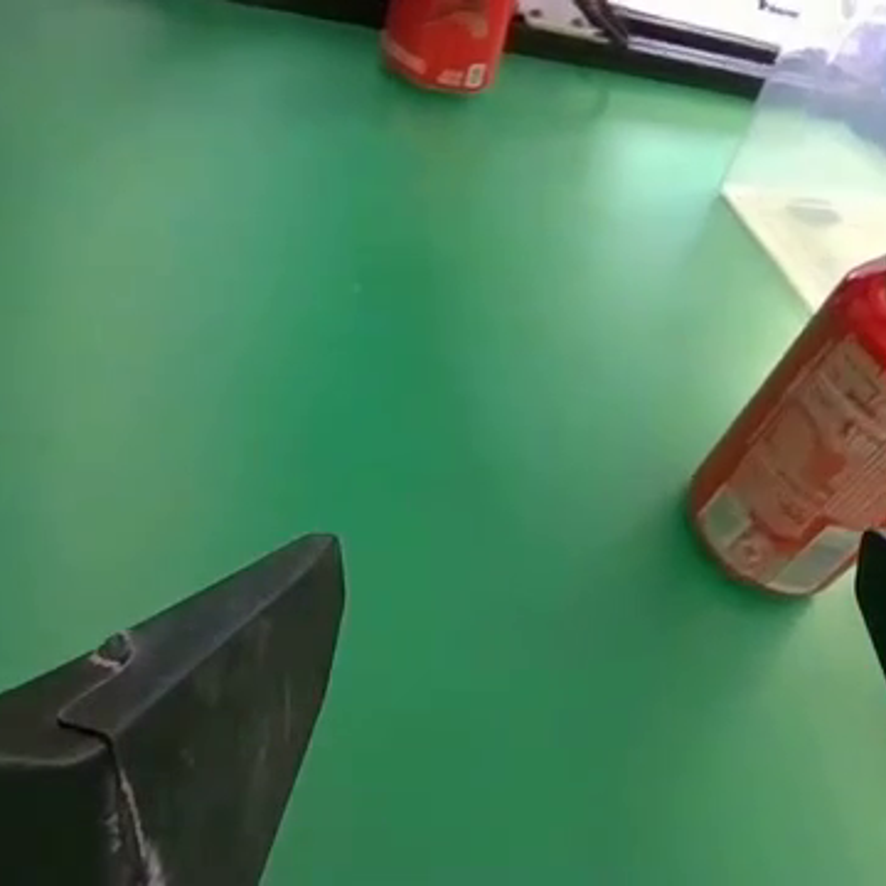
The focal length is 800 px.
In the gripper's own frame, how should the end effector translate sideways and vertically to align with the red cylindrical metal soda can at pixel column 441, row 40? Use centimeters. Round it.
Aligning the claw with the red cylindrical metal soda can at pixel column 441, row 40 in the gripper frame takes 7 centimeters left and 11 centimeters up.
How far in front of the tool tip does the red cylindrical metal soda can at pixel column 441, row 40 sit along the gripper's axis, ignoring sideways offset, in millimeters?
382 millimeters from the fingertips.
